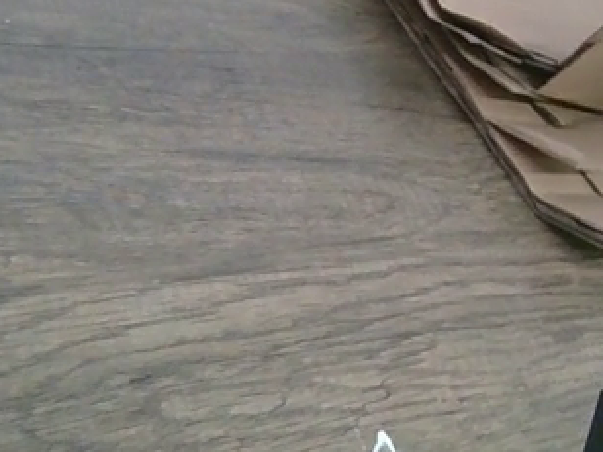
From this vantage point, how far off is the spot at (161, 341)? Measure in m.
About 0.274 m.
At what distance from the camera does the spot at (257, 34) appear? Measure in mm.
About 429 mm.
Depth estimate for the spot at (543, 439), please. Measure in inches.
About 12.8 in.
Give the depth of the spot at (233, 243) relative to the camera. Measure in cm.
About 32.0 cm.
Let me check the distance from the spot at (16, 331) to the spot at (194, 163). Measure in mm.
About 118 mm.
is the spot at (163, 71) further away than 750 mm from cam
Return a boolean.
False
